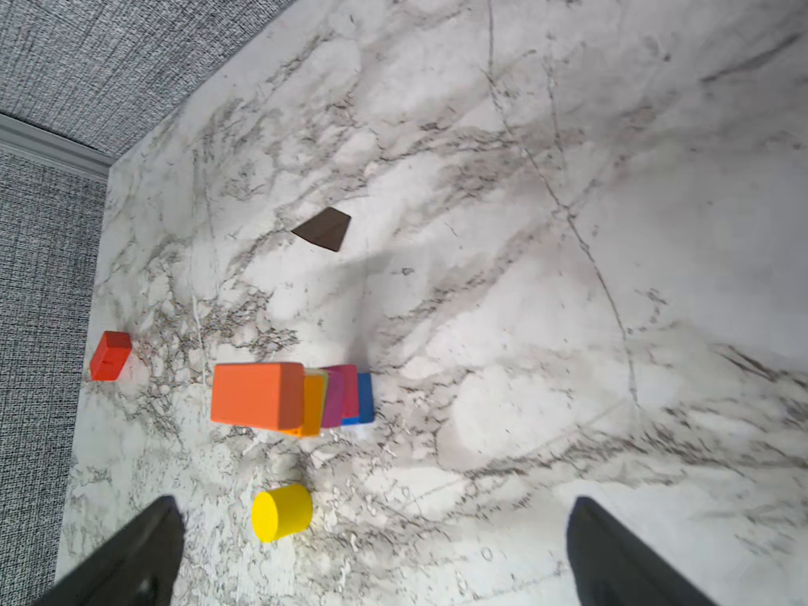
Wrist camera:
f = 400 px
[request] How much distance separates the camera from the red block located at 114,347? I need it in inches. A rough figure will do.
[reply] 20 inches
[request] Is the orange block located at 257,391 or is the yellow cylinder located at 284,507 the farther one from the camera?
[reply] The yellow cylinder
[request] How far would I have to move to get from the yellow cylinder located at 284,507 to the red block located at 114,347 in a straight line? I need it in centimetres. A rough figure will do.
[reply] 38 centimetres
